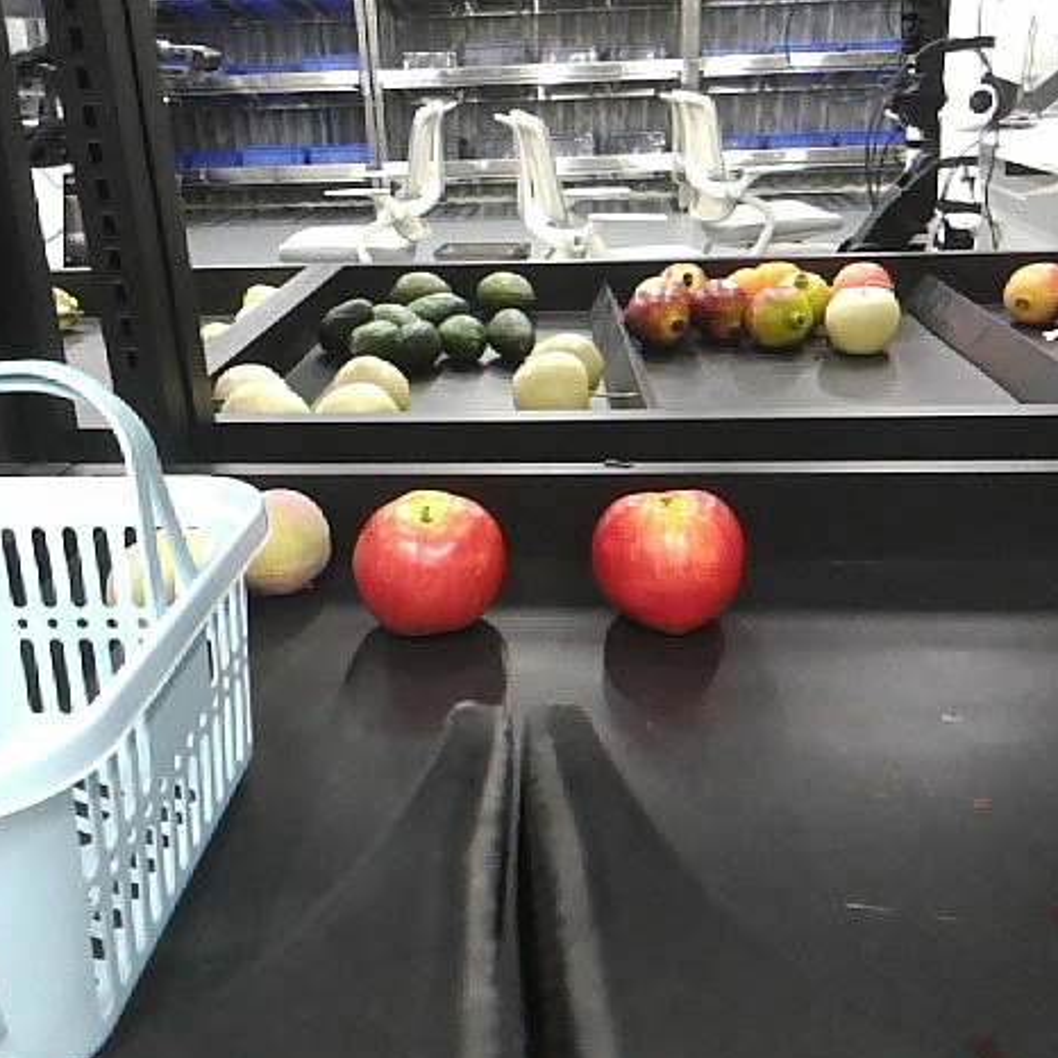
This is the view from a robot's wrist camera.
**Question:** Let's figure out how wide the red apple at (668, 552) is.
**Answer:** 9.4 cm

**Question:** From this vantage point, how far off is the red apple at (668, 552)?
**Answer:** 69.0 cm

